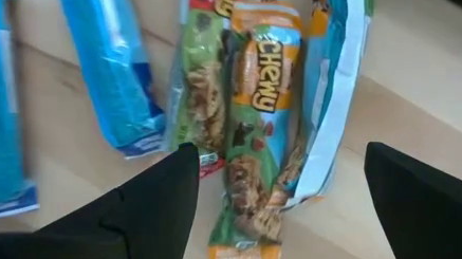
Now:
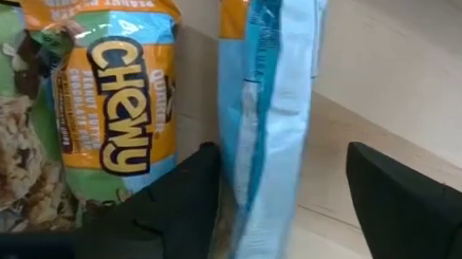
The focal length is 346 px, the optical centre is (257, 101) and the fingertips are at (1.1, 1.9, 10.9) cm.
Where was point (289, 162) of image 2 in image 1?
[344, 102]
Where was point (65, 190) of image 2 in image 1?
[225, 120]
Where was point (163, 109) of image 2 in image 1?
[287, 80]
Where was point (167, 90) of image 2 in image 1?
[291, 70]
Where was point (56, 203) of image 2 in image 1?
[221, 126]
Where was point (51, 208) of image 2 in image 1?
[218, 128]
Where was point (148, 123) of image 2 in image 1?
[278, 86]
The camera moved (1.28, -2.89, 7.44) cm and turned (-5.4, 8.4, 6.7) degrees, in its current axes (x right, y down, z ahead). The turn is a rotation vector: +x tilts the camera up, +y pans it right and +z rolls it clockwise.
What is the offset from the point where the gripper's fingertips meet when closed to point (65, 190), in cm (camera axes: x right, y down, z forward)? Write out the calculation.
In image 1: (225, 120)
Lens distortion: small
With the camera's turn undone = (225, 120) rotated by (5.4, -8.4, -6.7) degrees = (174, 94)
Disparity in x = 174 - 65 = 109 px
Pixels from centre = 174 - 257 = -83 px
Depth = (focal length · move right - pixels from centre · move ahead) / disparity = (346 · 1.28 - (-83) · 7.44) / 109 = (442.88 - (-617.52)) / 109 = 1060.4 / 109 = 9.7 cm
Right of the camera = (x - centre x) · depth / focal length = (65 - 257) · 9.7 / 346 = -5.4 cm
Down from the camera = (y - centre y) · depth / focal length = (190 - 101) · 9.7 / 346 = 2.5 cm
Offset = (right, down, depth) - fingertips = (-5.4, 2.5, 9.7) - (1.1, 1.9, 10.9) = (-6.5, 0.6, -1.2) cm
Would closing now pinch that exact spot? no
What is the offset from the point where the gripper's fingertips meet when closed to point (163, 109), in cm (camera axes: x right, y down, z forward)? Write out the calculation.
In image 1: (287, 80)
Lens distortion: small
With the camera's turn undone = (287, 80) rotated by (5.4, -8.4, -6.7) degrees = (232, 47)
Disparity in x = 232 - 163 = 69 px
Pixels from centre = 232 - 257 = -25 px
Depth = (focal length · move right - pixels from centre · move ahead) / disparity = (346 · 1.28 - (-25) · 7.44) / 69 = (442.88 - (-186)) / 69 = 628.88 / 69 = 9.1 cm
Right of the camera = (x - centre x) · depth / focal length = (163 - 257) · 9.1 / 346 = -2.5 cm
Down from the camera = (y - centre y) · depth / focal length = (109 - 101) · 9.1 / 346 = 0.2 cm
Offset = (right, down, depth) - fingertips = (-2.5, 0.2, 9.1) - (1.1, 1.9, 10.9) = (-3.6, -1.7, -1.8) cm
Would closing now pinch that exact spot? no
